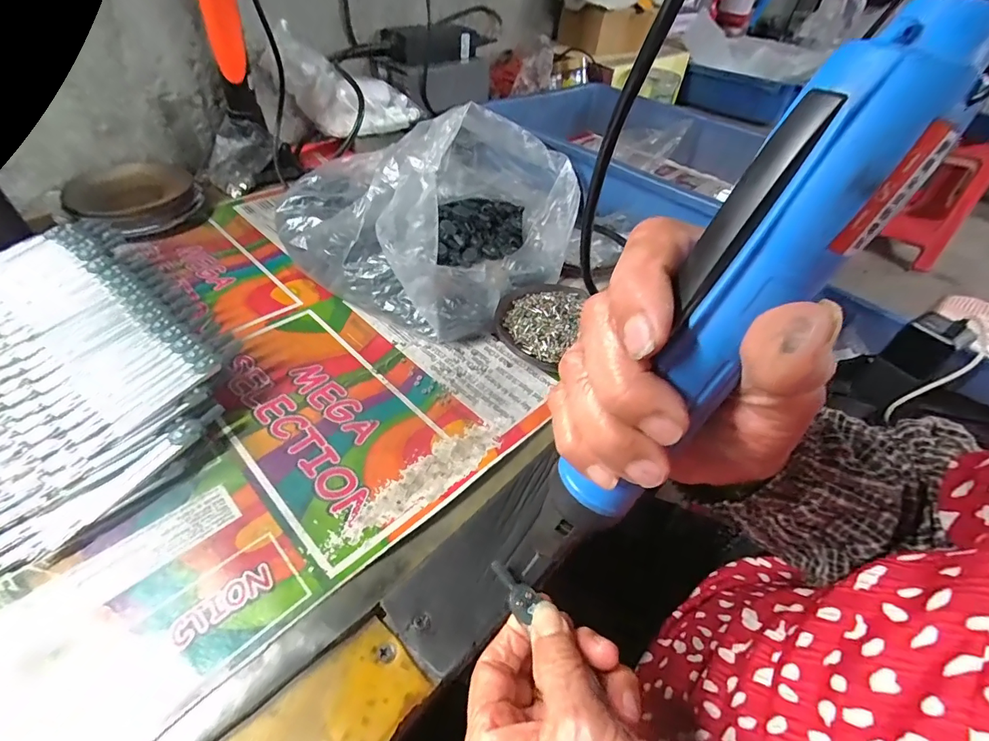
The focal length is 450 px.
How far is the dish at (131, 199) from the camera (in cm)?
48.5
